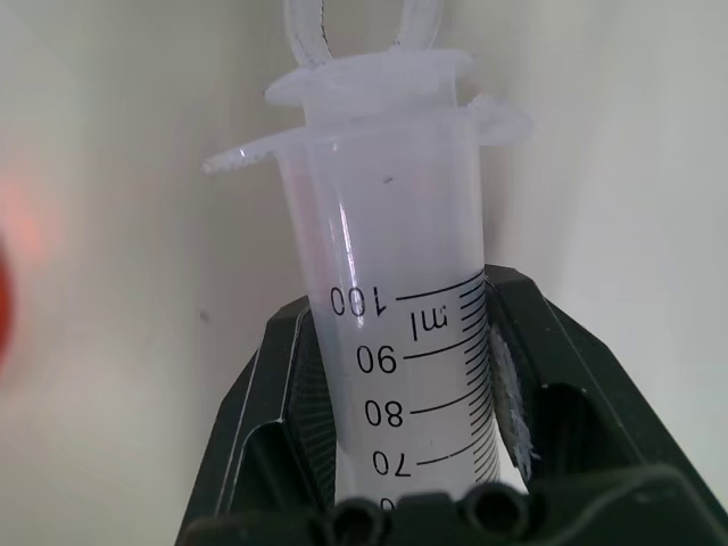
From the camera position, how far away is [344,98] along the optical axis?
0.073 meters

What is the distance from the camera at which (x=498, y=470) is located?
0.092 meters

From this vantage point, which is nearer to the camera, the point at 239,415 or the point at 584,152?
the point at 239,415

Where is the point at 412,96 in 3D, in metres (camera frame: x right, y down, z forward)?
(0.009, -0.029, 0.073)

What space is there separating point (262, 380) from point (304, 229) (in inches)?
1.03

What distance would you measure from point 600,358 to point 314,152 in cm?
5.3

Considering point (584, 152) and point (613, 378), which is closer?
point (613, 378)

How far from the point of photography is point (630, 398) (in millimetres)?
61

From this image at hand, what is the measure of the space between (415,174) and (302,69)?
0.027m

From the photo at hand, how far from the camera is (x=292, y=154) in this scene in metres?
0.075

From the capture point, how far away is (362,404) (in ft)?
0.258

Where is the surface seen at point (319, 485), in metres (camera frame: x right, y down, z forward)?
(-0.006, 0.032, 0.067)

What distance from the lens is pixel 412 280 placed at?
0.072 meters

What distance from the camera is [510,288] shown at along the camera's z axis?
7.8cm

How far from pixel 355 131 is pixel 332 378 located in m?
0.042

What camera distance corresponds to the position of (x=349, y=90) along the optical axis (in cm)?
7.2

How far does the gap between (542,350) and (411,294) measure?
0.069ft

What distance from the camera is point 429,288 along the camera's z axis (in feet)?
0.238

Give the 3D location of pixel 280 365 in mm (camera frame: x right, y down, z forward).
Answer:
(-12, 15, 71)

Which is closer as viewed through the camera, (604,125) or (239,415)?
(239,415)
